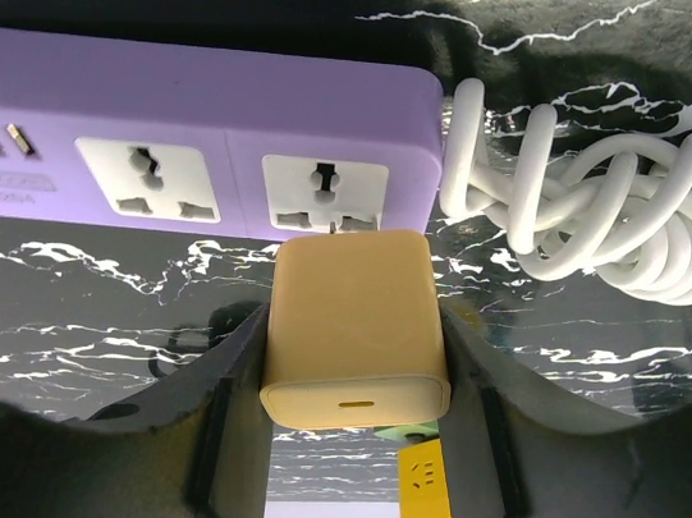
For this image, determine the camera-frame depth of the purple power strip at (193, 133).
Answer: Approx. 13.3 cm.
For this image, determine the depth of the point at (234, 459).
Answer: Approx. 9.5 cm.
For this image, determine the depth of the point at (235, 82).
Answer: Approx. 13.7 cm.
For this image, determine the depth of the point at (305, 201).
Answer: Approx. 15.0 cm.
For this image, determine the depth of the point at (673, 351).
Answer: Approx. 32.0 cm.
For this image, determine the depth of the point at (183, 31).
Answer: Approx. 14.2 cm.
